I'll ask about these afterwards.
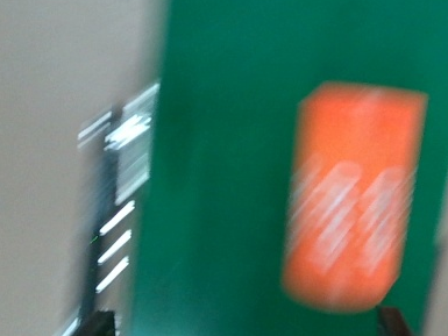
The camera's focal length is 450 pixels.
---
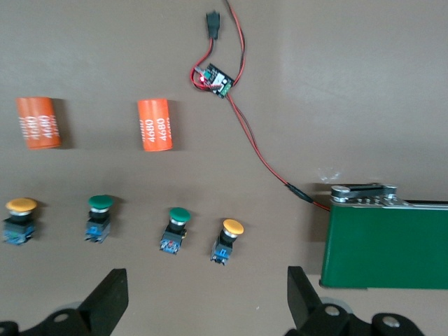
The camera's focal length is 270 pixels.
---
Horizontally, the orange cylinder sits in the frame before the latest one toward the right.
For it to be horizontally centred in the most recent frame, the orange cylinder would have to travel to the right.
